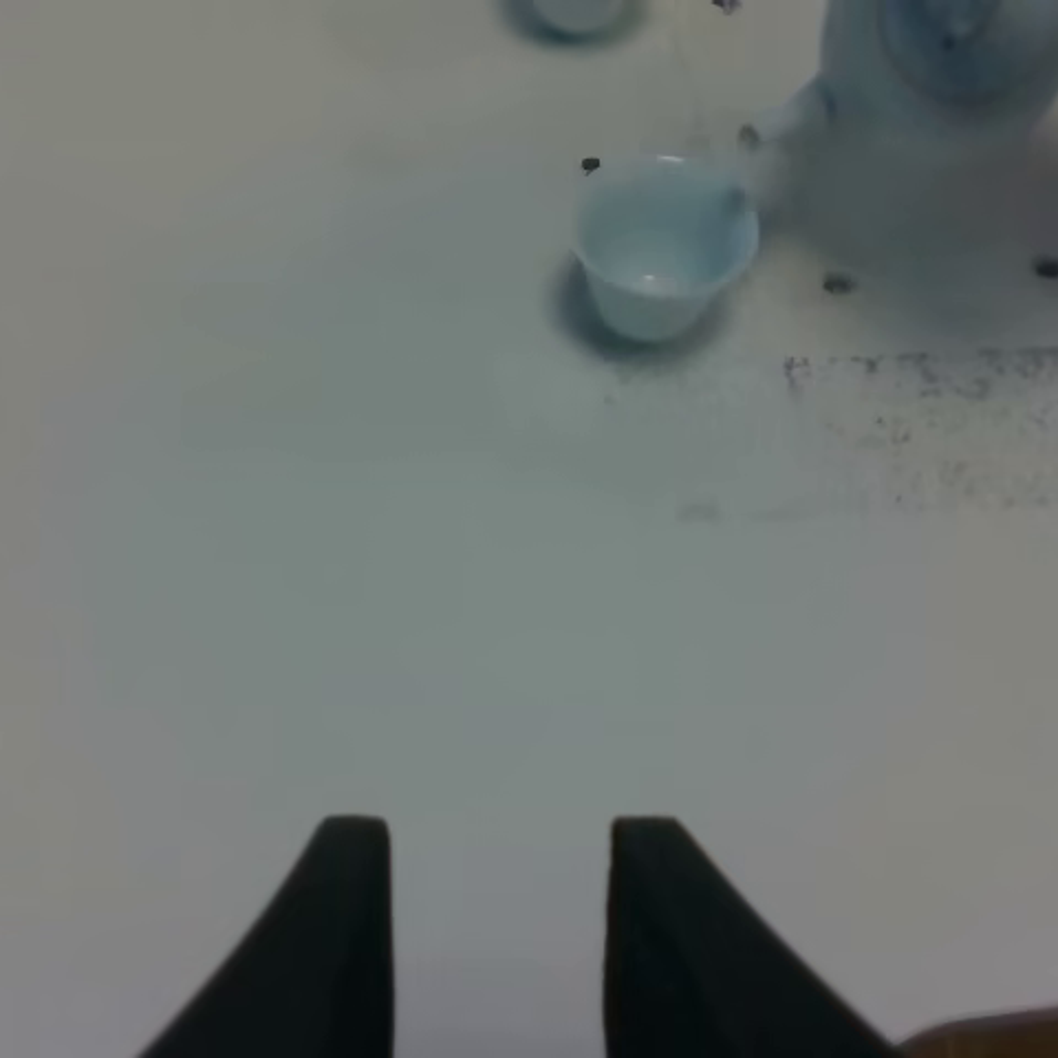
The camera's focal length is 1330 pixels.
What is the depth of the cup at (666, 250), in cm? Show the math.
True size ≈ 5.7 cm
Edge pixels: (666, 157), (666, 340)
Size in pixels = 340 − 157 = 183 px
Depth = focal length × true size / size in pixels = 1330 × 5.7 / 183 = 41.4 cm
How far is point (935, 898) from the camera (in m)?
0.336
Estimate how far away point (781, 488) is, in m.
0.400
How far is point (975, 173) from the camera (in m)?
0.471
